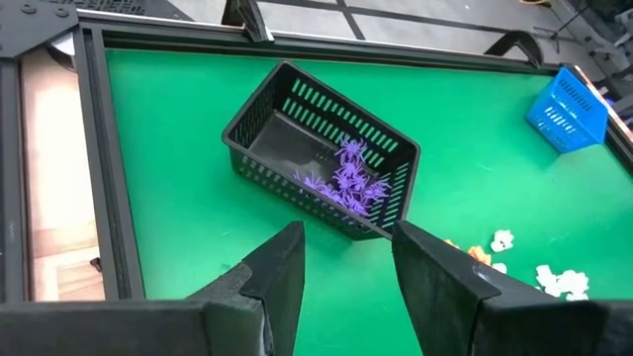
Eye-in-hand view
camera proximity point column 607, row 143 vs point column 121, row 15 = point column 121, row 15
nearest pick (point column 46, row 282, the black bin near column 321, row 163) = point column 46, row 282
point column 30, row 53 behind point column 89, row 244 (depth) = 3.8cm
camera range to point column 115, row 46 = 27.3cm
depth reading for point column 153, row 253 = 21.3cm
